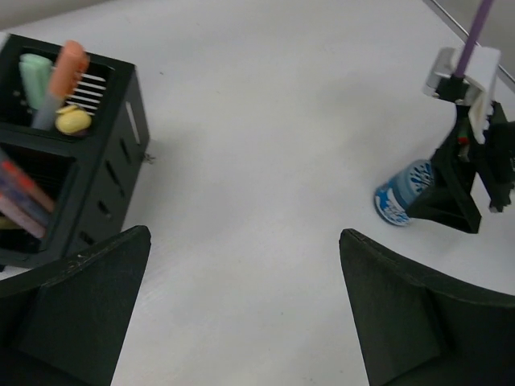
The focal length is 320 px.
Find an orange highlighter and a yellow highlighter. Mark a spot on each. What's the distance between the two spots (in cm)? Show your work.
Orange highlighter: pixel (72, 63), depth ≈ 24.4 cm
Yellow highlighter: pixel (72, 122), depth ≈ 24.3 cm
Gap across the image ≈ 4.6 cm
Depth gap = 24.4 − 24.3 = 0.1 cm
Distance = √(gap across the image² + depth gap²) = √(4.6² + 0.1²) = 4.6 cm
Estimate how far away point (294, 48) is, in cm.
50.5
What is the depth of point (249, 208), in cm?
39.2
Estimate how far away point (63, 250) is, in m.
0.219
